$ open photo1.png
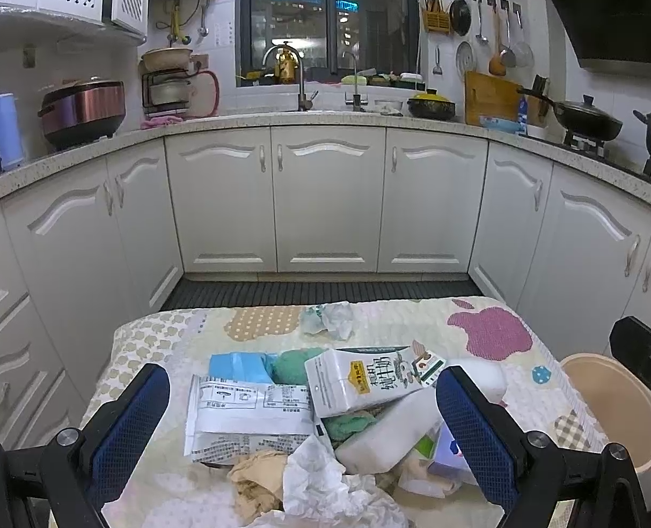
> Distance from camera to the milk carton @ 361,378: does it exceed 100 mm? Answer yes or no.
yes
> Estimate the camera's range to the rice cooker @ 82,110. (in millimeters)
792 mm
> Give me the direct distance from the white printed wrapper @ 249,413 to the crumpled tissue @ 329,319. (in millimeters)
185 mm
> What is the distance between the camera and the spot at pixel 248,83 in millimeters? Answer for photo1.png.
1639 mm
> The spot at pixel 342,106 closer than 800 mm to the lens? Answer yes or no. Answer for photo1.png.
no
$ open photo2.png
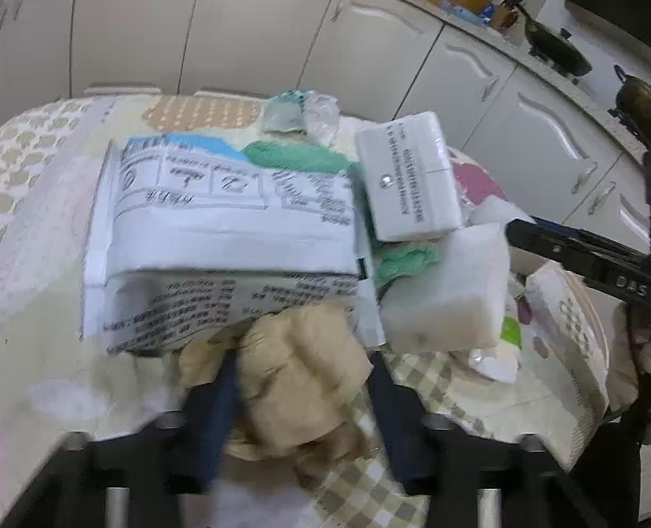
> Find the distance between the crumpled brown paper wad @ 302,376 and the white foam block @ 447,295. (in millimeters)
74 mm
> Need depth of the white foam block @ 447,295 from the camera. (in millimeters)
137 mm
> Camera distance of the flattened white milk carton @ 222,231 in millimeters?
103 mm
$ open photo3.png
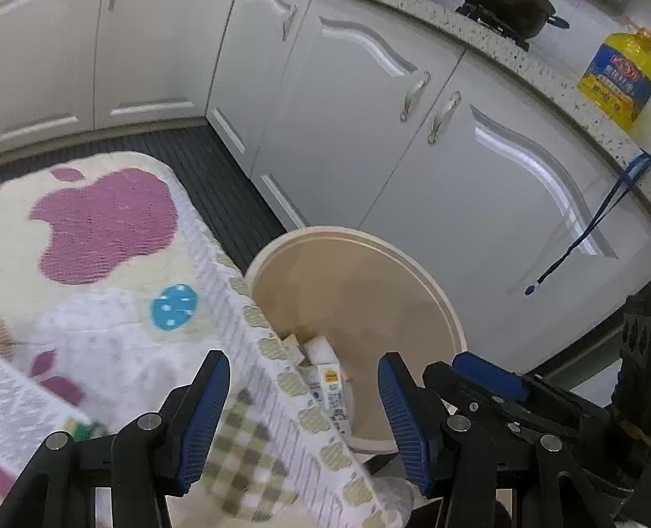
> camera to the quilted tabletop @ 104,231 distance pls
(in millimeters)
209 mm
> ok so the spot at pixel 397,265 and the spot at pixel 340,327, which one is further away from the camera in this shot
the spot at pixel 340,327
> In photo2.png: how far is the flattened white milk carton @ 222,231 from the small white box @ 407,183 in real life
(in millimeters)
73 mm
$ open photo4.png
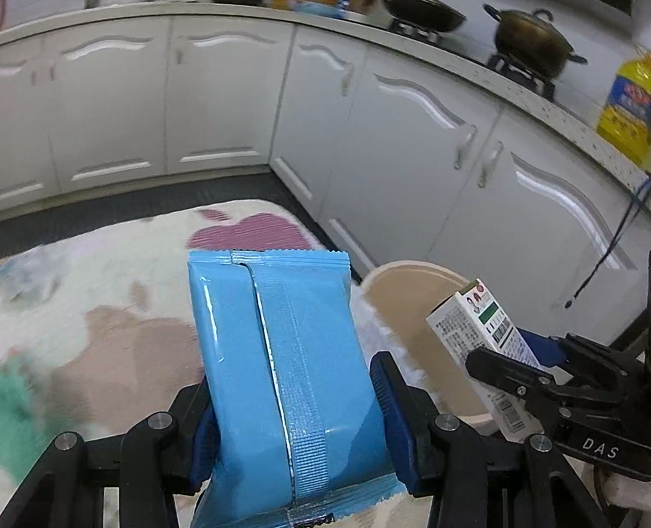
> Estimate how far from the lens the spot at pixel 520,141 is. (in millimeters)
524 mm
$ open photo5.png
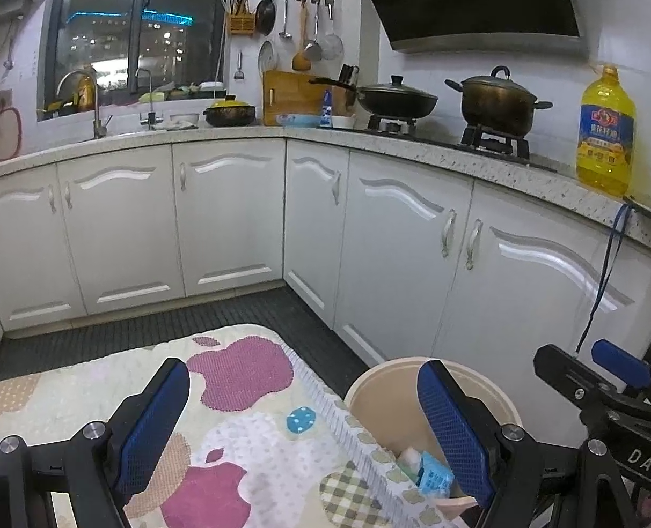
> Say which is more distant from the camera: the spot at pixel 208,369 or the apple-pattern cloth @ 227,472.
the spot at pixel 208,369
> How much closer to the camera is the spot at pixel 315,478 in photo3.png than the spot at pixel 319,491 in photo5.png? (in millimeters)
76 mm
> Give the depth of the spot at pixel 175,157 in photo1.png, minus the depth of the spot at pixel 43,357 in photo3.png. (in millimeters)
1113 mm
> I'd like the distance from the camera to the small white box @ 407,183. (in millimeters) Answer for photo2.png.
125 mm
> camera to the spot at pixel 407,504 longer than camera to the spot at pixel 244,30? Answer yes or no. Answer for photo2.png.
no
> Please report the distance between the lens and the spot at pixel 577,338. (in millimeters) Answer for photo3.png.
400 mm
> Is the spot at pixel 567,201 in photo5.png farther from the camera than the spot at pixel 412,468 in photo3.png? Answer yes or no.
yes
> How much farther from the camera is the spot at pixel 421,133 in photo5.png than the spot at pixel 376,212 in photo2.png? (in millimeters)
1263 mm
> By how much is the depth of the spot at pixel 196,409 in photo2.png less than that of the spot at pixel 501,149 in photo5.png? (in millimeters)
731 mm
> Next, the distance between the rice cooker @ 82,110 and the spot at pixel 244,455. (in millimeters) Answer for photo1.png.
1144 mm
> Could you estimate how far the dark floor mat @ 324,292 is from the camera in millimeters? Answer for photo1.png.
1471 mm
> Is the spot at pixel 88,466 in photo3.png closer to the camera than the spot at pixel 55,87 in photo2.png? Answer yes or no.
yes
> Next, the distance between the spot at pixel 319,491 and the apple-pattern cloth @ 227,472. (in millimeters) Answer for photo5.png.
83 mm
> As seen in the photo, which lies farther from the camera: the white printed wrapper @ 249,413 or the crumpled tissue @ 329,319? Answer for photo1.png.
the crumpled tissue
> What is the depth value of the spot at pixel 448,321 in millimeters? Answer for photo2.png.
136 mm
